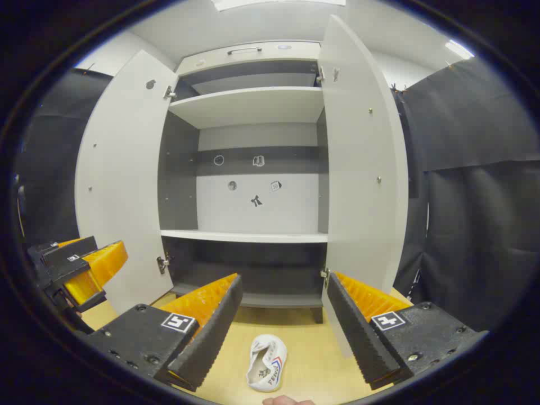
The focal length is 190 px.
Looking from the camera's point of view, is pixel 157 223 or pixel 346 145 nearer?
pixel 346 145

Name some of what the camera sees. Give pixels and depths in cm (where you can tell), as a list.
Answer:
- floor [306,365]
- cabinet [244,236]: 41.4 cm

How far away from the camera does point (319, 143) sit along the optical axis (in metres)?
0.585

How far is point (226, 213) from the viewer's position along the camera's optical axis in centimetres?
70.4

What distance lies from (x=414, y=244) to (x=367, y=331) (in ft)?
3.743

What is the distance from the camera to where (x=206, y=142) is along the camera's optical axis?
0.694 metres

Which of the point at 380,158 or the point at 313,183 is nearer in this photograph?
the point at 380,158

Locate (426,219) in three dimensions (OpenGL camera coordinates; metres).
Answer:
(0.940, -0.111, -0.774)

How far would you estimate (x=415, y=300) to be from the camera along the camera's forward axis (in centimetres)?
73.3

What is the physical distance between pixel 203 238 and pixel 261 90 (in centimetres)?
47.9

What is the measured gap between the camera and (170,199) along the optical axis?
0.517m

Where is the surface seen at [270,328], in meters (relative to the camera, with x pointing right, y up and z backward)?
(-0.006, -0.425, -0.412)

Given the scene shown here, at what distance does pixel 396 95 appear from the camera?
2.617ft

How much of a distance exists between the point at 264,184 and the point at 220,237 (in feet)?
1.076

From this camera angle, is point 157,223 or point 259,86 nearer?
point 157,223

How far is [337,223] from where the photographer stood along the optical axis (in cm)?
32.6

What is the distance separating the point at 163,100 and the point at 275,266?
0.761 m

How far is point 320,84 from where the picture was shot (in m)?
0.398
